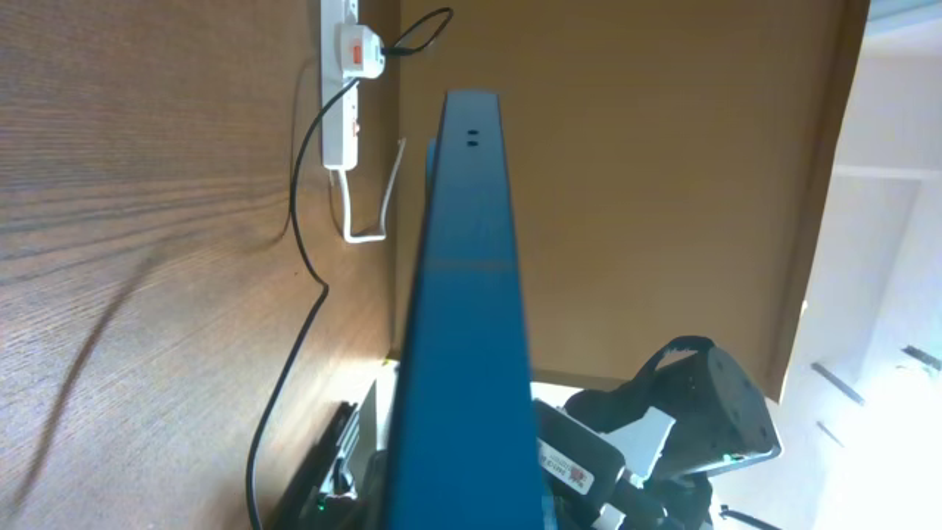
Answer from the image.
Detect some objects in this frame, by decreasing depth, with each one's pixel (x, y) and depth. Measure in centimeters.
1. brown cardboard panel: [668, 164], 88.0 cm
2. white power strip: [340, 127], 52.9 cm
3. white power plug: [361, 50], 49.3 cm

